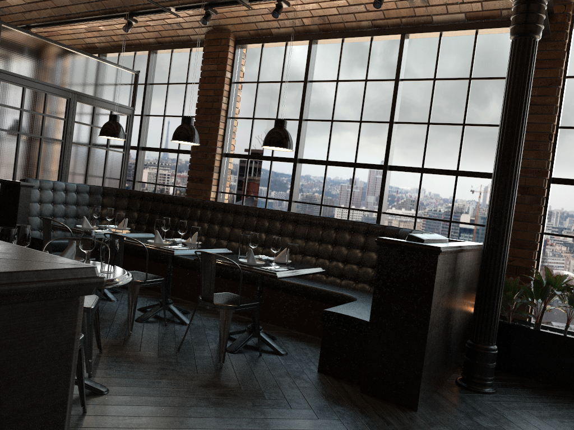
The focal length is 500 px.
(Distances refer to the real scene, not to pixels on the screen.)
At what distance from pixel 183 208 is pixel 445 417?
14.5ft

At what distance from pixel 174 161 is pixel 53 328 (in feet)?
22.7

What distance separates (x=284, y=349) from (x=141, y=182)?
4.54m

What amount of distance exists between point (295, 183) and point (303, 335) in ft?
7.08

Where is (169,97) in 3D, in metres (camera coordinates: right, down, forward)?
(-1.83, -1.83, 7.76)

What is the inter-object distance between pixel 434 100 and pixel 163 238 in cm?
340

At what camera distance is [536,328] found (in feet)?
14.9

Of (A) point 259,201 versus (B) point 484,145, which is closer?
(B) point 484,145

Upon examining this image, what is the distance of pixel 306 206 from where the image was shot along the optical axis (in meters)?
6.43

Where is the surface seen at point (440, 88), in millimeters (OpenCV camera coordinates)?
(1736, -1426, 5610)

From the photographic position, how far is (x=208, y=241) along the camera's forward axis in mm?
6389

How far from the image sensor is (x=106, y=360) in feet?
12.0

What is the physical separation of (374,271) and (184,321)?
6.60 ft

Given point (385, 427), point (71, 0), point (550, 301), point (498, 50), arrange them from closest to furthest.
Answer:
1. point (385, 427)
2. point (550, 301)
3. point (498, 50)
4. point (71, 0)

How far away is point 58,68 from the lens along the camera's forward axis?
22.2 ft

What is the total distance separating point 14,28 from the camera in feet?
20.3

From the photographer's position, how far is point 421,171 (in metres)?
5.67

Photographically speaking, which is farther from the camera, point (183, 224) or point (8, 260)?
point (183, 224)

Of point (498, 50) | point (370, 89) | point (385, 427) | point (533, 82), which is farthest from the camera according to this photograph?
point (370, 89)

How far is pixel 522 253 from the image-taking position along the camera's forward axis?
4.93 metres

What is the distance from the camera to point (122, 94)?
304 inches

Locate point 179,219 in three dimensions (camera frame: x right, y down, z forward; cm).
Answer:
(-146, 6, 674)

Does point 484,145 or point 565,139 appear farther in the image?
point 484,145
